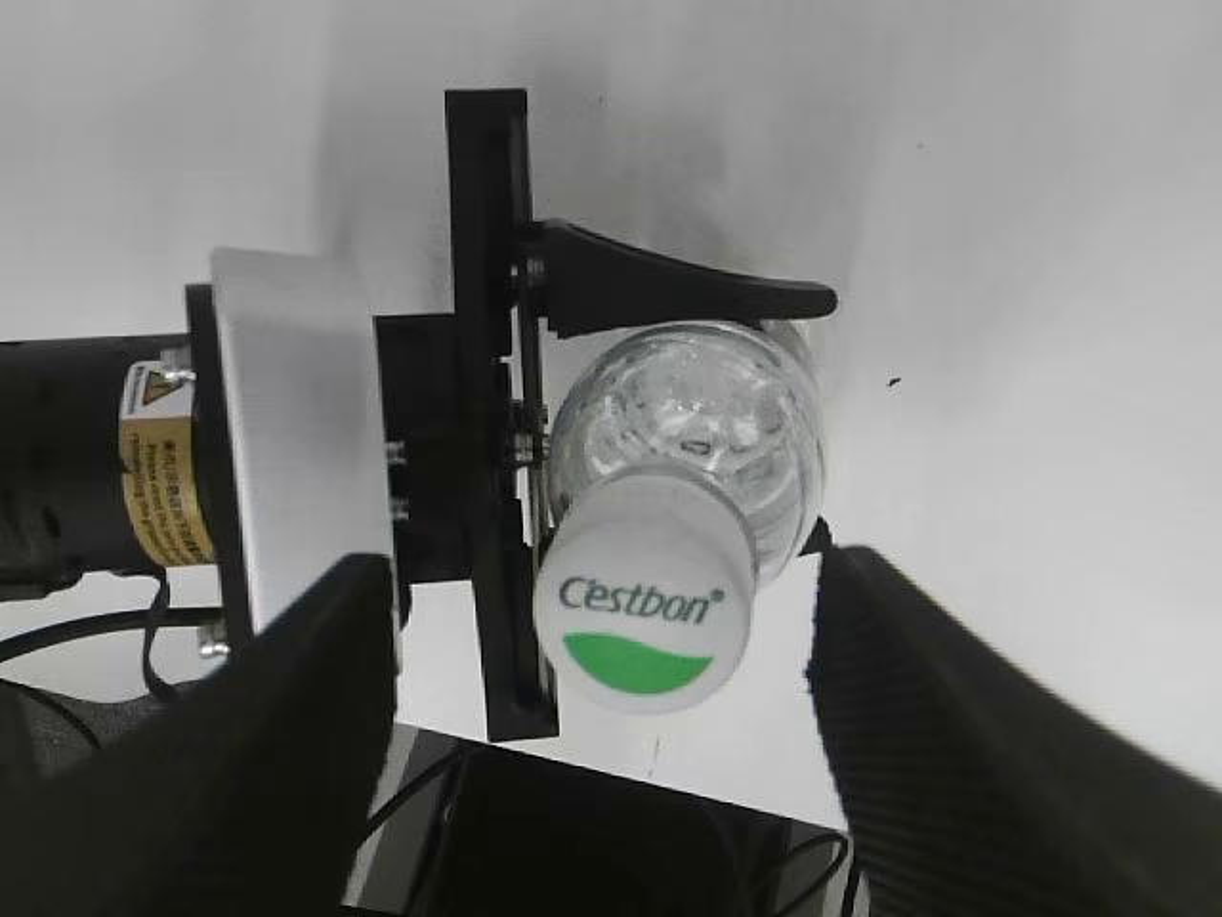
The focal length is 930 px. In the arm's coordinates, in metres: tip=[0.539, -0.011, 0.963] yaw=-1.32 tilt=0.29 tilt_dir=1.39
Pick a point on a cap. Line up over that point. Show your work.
Cap: at (646, 577)
Going straight down, the gripper lands at: (627, 579)
Offset right in the image ≈ 0.003 m
Offset up in the image ≈ 0.000 m
Image right, in the arm's axes = (cos(yaw), sin(yaw)) = (cos(-1.32), sin(-1.32)) = (0.248, -0.969)
Image up, in the arm's axes = (-sin(yaw), cos(yaw)) = (0.969, 0.248)
Move = offset right × image right + offset up × image up = 0.003 × (0.248, -0.969) + 0.000 × (0.969, 0.248) = (0.001, -0.003) m
Goal = tip + move = (0.539, -0.011) + (0.001, -0.003) = (0.540, -0.014) m
Distance to move = √(0.001² + (-0.003)²) = 0.003 m
Lined up already (within 0.02 m)? 0.003 < 0.02, so yes
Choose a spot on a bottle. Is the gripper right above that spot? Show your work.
Bottle: at (722, 497)
Going straight down, the gripper lands at: (627, 579)
Offset right in the image ≈ 0.011 m
Offset up in the image ≈ 0.006 m
Image right, in the arm's axes = (cos(yaw), sin(yaw)) = (cos(-1.32), sin(-1.32)) = (0.248, -0.969)
Image up, in the arm's axes = (-sin(yaw), cos(yaw)) = (0.969, 0.248)
Move = offset right × image right + offset up × image up = 0.011 × (0.248, -0.969) + 0.006 × (0.969, 0.248) = (0.009, -0.009) m
Goal = tip + move = (0.539, -0.011) + (0.009, -0.009) = (0.548, -0.020) m
Distance to move = √(0.009² + (-0.009)²) = 0.013 m
Lined up (within 0.02 m)? 0.013 < 0.02, so yes
